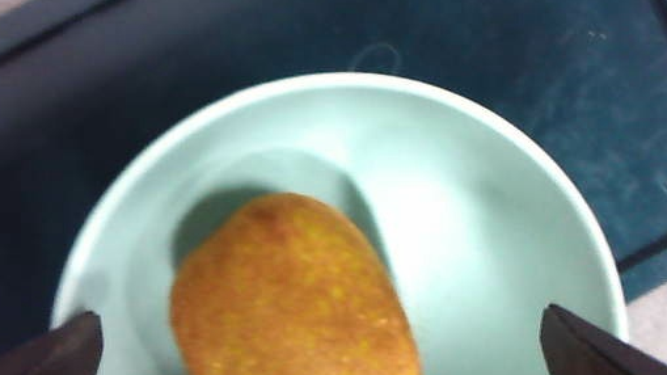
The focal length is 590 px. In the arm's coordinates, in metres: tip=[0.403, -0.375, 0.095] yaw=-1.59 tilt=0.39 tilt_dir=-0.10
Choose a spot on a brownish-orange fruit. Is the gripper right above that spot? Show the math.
Brownish-orange fruit: at (295, 337)
Where the gripper would land: (326, 309)
Gap right in the image ~ -0.008 m
Gap up in the image ~ -0.006 m
Image right, in the arm's axes = (cos(yaw), sin(yaw)) = (cos(-1.59), sin(-1.59)) = (-0.019, -1.000)
Image up, in the arm's axes = (-sin(yaw), cos(yaw)) = (1.000, -0.019)
Move = gap right * image right + gap up * image up = -0.008 * (-0.019, -1.000) + (-0.006) * (1.000, -0.019) = (-0.006, 0.008) m
New position = tip + move = (0.403, -0.375) + (-0.006, 0.008) = (0.397, -0.367) m
Distance to move = sqrt((-0.006)**2 + 0.008**2) = 0.010 m
Lined up (within 0.02 m)? 0.010 < 0.02, so yes
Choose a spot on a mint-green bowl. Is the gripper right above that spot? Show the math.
Mint-green bowl: at (473, 220)
Where the gripper would land: (326, 309)
Gap right in the image ~ 0.045 m
Gap up in the image ~ 0.020 m
Image right, in the arm's axes = (cos(yaw), sin(yaw)) = (cos(-1.59), sin(-1.59)) = (-0.019, -1.000)
Image up, in the arm's axes = (-sin(yaw), cos(yaw)) = (1.000, -0.019)
Move = gap right * image right + gap up * image up = 0.045 * (-0.019, -1.000) + 0.020 * (1.000, -0.019) = (0.019, -0.045) m
New position = tip + move = (0.403, -0.375) + (0.019, -0.045) = (0.422, -0.420) m
Distance to move = sqrt(0.019**2 + (-0.045)**2) = 0.049 m
Lined up (within 0.02 m)? 0.049 >= 0.02, so no
